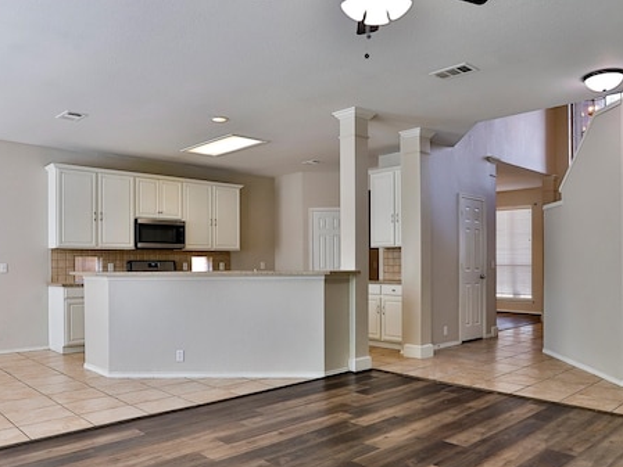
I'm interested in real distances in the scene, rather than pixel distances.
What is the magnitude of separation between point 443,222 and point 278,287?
8.57 feet

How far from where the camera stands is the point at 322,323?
16.3 feet

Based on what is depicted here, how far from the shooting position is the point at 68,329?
21.0ft

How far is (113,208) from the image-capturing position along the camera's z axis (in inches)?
279

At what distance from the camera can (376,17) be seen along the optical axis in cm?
255

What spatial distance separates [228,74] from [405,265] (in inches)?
120

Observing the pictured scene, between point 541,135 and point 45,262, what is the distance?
319 inches

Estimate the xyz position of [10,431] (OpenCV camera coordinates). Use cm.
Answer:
(-202, 134, 348)

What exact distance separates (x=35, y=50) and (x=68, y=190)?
126 inches

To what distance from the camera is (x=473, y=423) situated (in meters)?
3.46

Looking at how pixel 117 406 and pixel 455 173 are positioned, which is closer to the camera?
pixel 117 406

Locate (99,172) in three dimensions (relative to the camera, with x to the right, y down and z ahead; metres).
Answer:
(-2.80, -0.80, 7.01)

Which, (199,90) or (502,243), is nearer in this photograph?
(199,90)

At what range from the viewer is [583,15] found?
3149mm

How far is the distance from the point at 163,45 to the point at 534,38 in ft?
8.42

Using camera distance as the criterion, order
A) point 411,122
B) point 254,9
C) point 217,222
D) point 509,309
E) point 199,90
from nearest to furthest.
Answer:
point 254,9
point 199,90
point 411,122
point 217,222
point 509,309

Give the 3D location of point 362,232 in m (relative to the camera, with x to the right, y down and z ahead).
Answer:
(0.54, -0.01, 5.30)

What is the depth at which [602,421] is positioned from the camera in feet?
11.2

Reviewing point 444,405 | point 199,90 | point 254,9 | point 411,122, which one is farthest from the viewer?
point 411,122

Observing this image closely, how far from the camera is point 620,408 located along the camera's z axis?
12.1ft

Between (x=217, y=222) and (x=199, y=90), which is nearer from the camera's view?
(x=199, y=90)

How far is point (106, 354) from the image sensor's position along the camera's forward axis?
504 centimetres

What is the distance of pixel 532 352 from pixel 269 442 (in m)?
4.12
